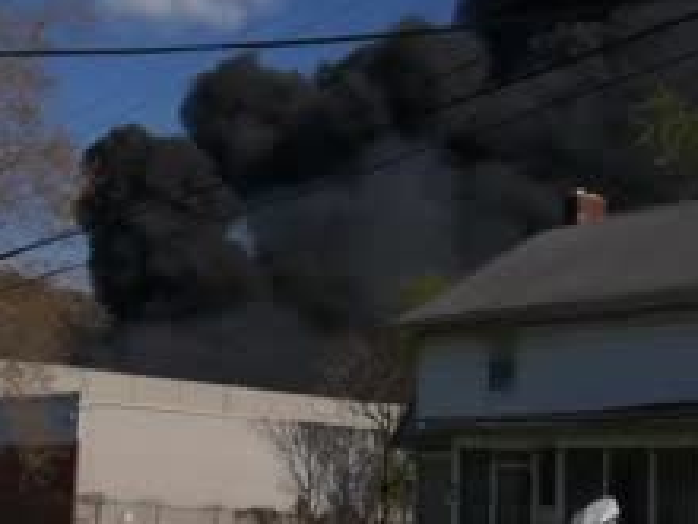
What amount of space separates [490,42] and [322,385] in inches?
580

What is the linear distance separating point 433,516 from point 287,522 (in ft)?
80.3

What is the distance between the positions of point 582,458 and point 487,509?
227 cm

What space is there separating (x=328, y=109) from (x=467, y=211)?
6.37m

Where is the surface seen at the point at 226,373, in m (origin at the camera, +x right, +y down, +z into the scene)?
(-5.05, 4.60, 75.60)

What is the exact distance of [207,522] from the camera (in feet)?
183

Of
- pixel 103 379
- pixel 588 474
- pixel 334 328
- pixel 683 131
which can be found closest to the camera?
pixel 588 474

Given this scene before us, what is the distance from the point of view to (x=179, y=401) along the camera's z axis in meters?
57.4

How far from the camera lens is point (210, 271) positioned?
7434 centimetres

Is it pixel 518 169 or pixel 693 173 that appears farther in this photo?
pixel 518 169

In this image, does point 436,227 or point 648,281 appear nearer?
point 648,281

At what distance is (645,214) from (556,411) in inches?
203

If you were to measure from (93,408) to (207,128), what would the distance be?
19.8 m

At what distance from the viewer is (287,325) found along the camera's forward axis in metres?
74.8

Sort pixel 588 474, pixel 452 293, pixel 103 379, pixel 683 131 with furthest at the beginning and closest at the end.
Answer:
pixel 103 379 > pixel 683 131 > pixel 452 293 > pixel 588 474

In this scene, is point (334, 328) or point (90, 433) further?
point (334, 328)

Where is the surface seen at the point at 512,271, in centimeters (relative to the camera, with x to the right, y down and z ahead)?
(286, 17, 3280)

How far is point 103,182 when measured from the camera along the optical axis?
39246mm

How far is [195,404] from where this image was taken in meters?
57.6

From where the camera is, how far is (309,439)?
56.4m

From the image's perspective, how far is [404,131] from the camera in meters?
51.9

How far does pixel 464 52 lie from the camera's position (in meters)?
57.6

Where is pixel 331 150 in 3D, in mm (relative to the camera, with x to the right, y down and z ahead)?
(-581, -3607, 59612)
